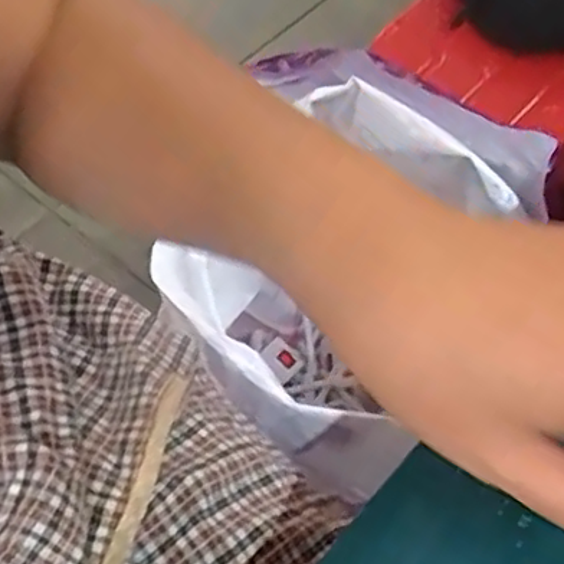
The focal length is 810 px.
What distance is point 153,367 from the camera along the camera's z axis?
0.391 metres

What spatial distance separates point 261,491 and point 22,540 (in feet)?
0.399

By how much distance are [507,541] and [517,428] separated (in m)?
0.082

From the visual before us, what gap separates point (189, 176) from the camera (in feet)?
0.887

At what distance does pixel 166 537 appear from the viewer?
13.99 inches

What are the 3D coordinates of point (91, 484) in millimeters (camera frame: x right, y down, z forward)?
(-80, 86, 347)

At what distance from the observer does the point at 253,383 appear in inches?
19.55

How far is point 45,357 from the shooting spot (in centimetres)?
36.1

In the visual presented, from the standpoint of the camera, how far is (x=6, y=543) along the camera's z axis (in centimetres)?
30.3

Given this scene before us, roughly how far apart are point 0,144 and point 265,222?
0.162 metres

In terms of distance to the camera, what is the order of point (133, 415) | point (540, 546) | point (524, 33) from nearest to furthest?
point (540, 546)
point (133, 415)
point (524, 33)

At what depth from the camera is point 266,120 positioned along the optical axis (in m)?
0.268

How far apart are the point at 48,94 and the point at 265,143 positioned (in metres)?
0.103

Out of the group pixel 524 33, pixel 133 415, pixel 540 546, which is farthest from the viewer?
pixel 524 33

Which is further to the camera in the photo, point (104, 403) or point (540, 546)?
point (104, 403)

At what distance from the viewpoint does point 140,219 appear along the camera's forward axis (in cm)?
32.1

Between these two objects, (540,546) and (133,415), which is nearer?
(540,546)

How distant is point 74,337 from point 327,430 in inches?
5.99

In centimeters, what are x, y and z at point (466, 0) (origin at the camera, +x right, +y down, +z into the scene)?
(17.8, -27.0, 77.9)

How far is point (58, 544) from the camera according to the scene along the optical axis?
0.313 metres

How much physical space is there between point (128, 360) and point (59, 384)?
51mm

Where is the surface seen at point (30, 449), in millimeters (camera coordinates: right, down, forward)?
(-97, 66, 322)
